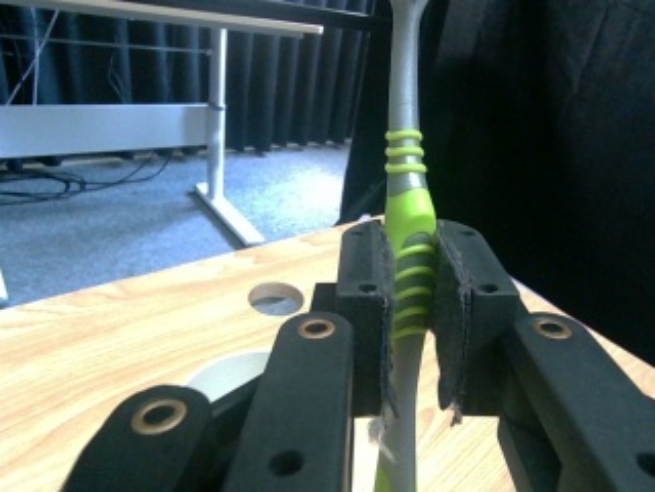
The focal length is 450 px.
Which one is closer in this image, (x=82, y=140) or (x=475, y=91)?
(x=475, y=91)

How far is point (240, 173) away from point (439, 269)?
2.180 metres

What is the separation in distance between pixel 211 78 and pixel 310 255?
130.8 cm

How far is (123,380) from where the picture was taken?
1.018ft

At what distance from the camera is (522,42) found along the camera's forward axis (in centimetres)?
119.1

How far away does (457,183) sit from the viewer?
144.9 centimetres

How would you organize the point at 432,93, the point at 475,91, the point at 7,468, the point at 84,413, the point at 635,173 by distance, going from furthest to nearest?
the point at 432,93 > the point at 475,91 > the point at 635,173 > the point at 84,413 > the point at 7,468

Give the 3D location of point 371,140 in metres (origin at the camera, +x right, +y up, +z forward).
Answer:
(0.169, 0.396, 1.662)

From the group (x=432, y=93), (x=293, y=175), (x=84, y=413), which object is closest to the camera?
(x=84, y=413)

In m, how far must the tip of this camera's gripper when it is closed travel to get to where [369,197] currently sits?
1.578

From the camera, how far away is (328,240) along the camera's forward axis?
510 mm

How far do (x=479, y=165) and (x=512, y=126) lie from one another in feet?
0.525

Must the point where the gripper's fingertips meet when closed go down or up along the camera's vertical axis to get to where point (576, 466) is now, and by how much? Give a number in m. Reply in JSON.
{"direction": "down", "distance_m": 0.019}

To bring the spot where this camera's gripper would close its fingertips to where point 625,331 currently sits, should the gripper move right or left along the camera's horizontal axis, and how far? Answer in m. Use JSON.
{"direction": "right", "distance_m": 0.752}

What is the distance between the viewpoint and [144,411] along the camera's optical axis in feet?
0.198

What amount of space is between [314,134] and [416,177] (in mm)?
2609

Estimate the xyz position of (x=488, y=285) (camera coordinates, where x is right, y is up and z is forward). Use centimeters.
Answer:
(2.9, -0.7, 7.8)

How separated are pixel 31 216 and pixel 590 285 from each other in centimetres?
180.5

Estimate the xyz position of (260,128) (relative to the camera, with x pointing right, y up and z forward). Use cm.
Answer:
(-34.6, 62.7, 240.4)

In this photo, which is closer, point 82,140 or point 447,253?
point 447,253

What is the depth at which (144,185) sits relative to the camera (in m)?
1.946

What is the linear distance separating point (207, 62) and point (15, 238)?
1.020 metres

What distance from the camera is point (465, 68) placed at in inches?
53.28

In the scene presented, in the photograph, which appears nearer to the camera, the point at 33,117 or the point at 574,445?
the point at 574,445

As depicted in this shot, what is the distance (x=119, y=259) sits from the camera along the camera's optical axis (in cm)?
147.7

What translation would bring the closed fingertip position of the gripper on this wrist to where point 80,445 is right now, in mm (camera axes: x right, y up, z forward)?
(-161, -107, 155)

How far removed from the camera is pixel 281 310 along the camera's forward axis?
40.7 centimetres
